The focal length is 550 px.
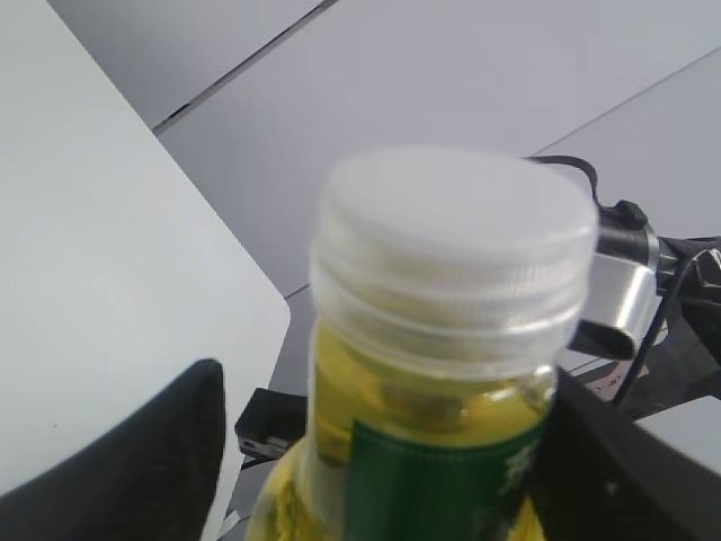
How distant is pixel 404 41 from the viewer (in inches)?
26.27

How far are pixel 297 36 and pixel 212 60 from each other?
0.109 m

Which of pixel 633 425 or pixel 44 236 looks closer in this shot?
pixel 633 425

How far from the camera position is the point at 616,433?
0.087 meters

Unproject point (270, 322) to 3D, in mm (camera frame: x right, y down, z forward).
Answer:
(-108, 85, 669)

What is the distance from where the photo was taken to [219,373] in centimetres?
11.5

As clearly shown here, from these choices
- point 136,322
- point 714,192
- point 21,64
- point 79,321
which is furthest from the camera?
point 714,192

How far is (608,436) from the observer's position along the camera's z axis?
86mm

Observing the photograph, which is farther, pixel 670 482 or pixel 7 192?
pixel 7 192

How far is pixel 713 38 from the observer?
66.7 cm

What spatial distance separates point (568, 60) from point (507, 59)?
0.074 metres

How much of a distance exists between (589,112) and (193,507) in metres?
0.713

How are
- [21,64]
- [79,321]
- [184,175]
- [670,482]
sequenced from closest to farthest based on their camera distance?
[670,482] → [79,321] → [21,64] → [184,175]

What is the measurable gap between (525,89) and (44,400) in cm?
60.1

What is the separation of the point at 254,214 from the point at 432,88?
291 millimetres

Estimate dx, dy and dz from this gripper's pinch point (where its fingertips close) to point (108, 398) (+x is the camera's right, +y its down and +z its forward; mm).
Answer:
(-188, 76, 292)

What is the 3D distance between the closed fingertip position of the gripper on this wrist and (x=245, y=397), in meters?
0.463

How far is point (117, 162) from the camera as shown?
1.864 ft

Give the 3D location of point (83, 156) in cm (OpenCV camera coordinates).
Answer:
(-26.1, -9.1, 52.8)

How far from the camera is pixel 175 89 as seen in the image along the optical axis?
0.696 m

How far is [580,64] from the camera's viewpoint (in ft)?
2.225

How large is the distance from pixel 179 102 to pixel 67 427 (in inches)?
17.76

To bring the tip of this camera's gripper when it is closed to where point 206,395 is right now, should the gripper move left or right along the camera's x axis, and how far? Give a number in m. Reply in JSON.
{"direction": "left", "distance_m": 0.031}

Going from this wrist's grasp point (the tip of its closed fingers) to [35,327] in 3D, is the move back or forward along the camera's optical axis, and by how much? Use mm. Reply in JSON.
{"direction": "forward", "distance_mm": 270}

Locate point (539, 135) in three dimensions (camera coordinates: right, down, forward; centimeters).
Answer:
(22.7, -14.8, 71.0)

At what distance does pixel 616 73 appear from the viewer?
26.88 inches

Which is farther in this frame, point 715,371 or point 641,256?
point 715,371
